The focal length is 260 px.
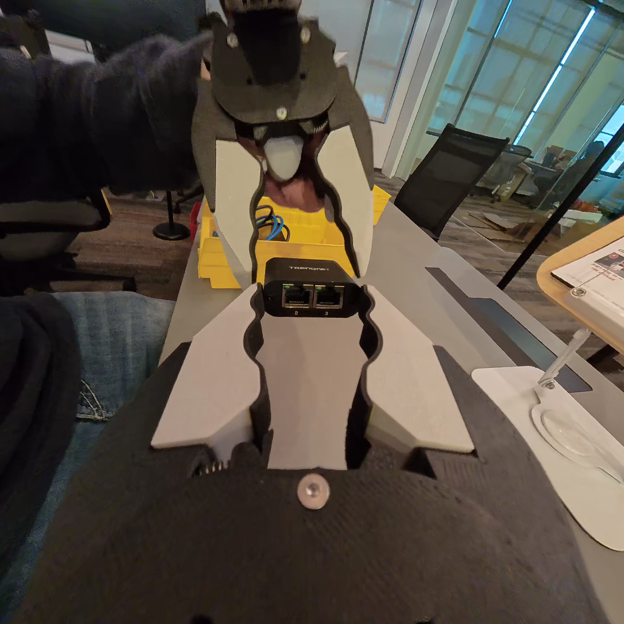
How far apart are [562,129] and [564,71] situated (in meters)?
0.87

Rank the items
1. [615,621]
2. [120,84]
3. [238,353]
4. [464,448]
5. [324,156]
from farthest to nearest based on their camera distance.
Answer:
[615,621], [120,84], [324,156], [238,353], [464,448]

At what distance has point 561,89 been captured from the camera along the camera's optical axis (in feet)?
14.79

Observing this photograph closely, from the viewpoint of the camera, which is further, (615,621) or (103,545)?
(615,621)

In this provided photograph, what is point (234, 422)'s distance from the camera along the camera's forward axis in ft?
0.22

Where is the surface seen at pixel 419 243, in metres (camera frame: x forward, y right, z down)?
(0.837, 0.343, -0.219)

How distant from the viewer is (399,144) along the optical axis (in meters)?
4.65

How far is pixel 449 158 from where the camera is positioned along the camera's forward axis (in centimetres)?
128.3

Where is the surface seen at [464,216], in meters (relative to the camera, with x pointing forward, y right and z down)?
(3.822, 2.232, -1.392)

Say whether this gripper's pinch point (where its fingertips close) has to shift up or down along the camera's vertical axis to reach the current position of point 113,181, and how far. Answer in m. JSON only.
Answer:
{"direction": "up", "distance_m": 0.113}

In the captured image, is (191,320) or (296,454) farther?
(191,320)

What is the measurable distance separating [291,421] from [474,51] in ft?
20.28

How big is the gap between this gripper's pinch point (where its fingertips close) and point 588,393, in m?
0.57

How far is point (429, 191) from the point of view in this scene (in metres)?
1.33

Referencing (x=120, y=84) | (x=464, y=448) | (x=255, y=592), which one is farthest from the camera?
(x=120, y=84)

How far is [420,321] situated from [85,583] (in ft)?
1.75

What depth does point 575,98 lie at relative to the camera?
14.984 feet

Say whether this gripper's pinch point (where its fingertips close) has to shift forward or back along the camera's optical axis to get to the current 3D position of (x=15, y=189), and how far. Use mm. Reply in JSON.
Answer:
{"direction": "forward", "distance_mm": 96}

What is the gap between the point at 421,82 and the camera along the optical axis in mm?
4089

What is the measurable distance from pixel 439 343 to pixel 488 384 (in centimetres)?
9.6

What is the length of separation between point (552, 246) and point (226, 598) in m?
4.48

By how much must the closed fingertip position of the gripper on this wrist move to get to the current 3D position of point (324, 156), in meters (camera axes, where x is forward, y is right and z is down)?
(0.008, 0.007, -0.081)

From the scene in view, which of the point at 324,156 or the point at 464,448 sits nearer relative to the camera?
the point at 464,448

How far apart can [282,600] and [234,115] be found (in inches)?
7.61

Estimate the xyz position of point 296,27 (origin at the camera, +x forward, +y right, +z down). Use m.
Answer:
(0.146, -0.009, -0.159)

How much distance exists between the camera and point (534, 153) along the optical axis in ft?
16.34

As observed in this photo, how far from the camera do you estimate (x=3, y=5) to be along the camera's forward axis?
7.282 ft
